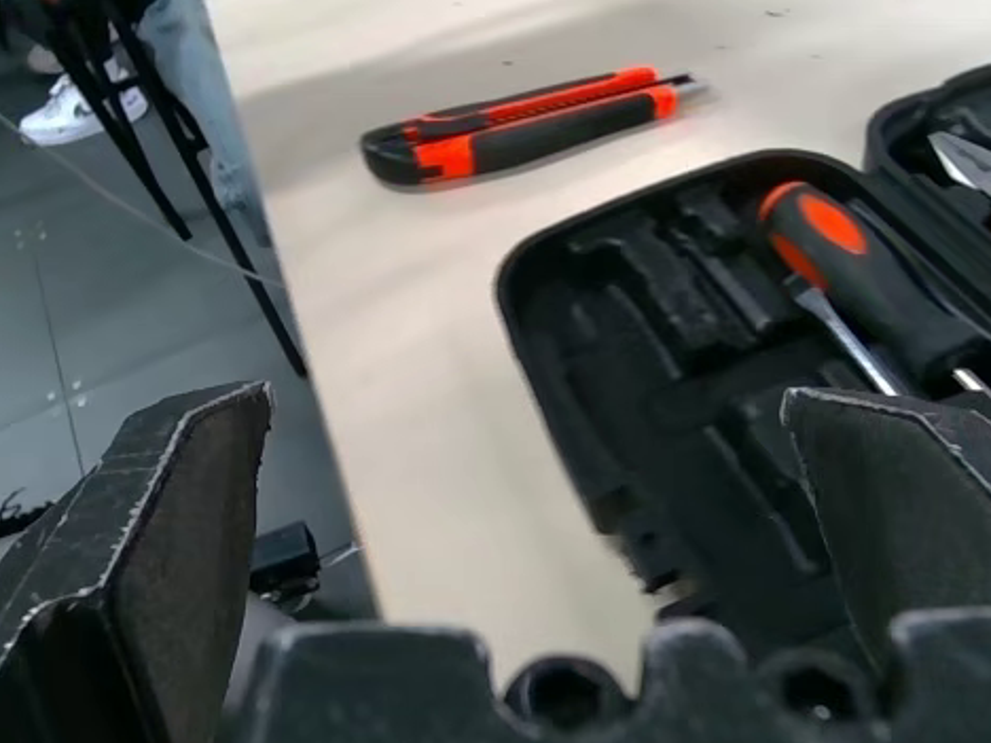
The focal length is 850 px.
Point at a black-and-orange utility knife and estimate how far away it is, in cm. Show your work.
Position in the image: (469, 140)
Opposite edges: (367, 163), (704, 88)
Size in pixels = √((704 − 367)² + (163 − 88)²) = 345 px
Real size ≈ 15.3 cm
Depth = focal length × real size ÷ size in pixels = 850 × 15.3 ÷ 345 = 37.7 cm
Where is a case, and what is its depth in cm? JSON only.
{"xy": [661, 337], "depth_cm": 27.6}
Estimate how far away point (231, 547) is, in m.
0.085
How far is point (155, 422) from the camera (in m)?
0.077
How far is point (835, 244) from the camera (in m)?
0.271
